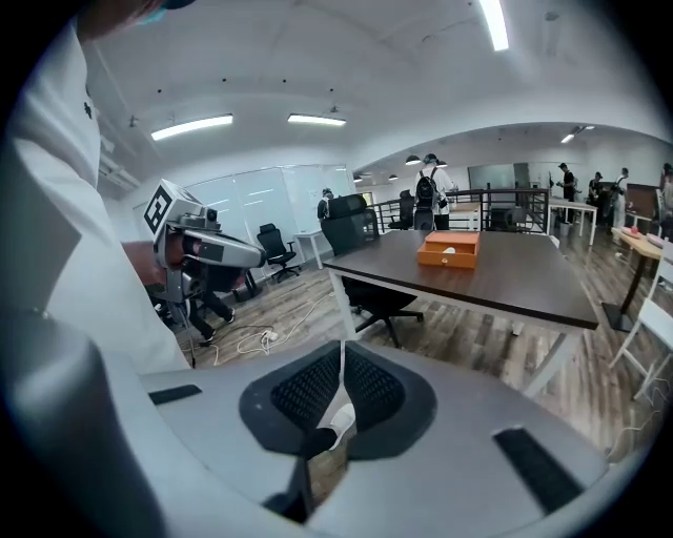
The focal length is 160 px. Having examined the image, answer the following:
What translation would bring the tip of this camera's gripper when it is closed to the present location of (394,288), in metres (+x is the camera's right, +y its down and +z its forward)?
(0.242, 0.047, 0.537)

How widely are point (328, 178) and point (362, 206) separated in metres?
3.455

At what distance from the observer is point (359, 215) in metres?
1.325

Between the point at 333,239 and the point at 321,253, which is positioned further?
the point at 321,253

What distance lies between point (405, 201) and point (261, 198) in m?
3.346

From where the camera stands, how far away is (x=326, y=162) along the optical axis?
159.11 inches

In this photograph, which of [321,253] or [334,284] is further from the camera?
[321,253]

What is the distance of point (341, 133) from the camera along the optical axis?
4.038 m

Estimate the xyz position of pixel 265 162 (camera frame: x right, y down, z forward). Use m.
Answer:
(-1.703, -2.379, 3.114)

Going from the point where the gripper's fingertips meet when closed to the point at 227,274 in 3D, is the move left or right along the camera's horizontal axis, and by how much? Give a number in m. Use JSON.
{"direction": "left", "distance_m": 0.132}

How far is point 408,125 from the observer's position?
2769 millimetres

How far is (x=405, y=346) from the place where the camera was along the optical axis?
1.102m

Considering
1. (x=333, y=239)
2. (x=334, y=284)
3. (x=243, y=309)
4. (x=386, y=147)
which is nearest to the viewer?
(x=334, y=284)

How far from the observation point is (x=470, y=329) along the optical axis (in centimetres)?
101.6

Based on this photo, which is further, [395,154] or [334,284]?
[395,154]

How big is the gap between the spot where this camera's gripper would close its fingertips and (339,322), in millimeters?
1573

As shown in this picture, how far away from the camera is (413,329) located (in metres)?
1.234

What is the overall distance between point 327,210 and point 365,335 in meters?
1.121

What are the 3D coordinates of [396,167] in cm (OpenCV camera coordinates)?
(210.2, -353.0, 504.5)

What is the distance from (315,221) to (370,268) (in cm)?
358.5

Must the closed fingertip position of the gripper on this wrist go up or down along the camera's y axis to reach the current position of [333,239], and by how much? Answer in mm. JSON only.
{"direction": "up", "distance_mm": 257}

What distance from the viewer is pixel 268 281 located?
10.655 ft

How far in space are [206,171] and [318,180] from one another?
2692 mm

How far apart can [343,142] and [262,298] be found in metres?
4.943

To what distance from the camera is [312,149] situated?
3734mm

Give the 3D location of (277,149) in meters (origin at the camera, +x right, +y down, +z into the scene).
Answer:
(-1.497, -2.787, 3.202)

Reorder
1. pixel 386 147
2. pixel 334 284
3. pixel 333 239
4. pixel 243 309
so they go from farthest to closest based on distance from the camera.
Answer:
pixel 386 147, pixel 243 309, pixel 333 239, pixel 334 284
